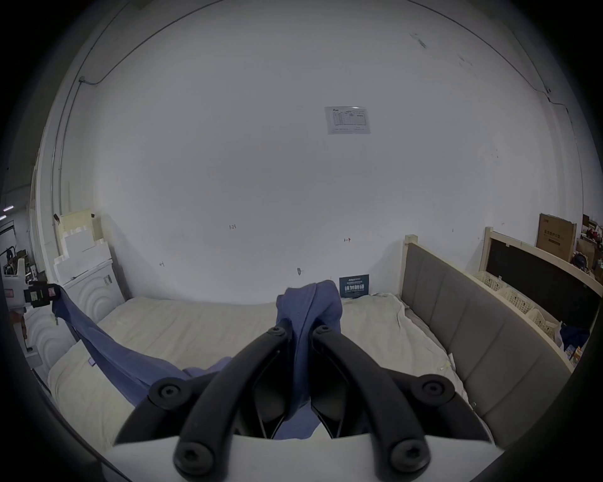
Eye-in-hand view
**Am I right that the spot at pixel <255, 167> is closer to the camera than the spot at pixel <159, 277>, or not?
[A] Yes
[B] No**
A

**Find the distance between the spot at pixel <354, 222> and the spot at pixel <267, 340>.
[A] 89.9 cm
[B] 52.6 cm**
A

**How far apart are the spot at pixel <159, 277> and the spot at pixel <388, 143> in real space, point to point?
[A] 175.2 cm
[B] 303.4 cm**
A

**What's the distance to the spot at pixel <354, 222> from the camera position?
[A] 43.8 cm
[B] 91.3 cm
[C] 21.0 cm
[D] 10.1 cm**
B

**I want to know how far the spot at pixel <251, 290> is from the camera.
[A] 51.9 cm
[B] 103.0 cm
[C] 26.2 cm**
B

**How much distance separates the camera from the spot at pixel <388, 143>?
[A] 79.6 cm
[B] 54.4 cm**
A

**Estimate depth: the spot at pixel <267, 340>.
[A] 7.7 cm
[B] 4.7 cm**
A

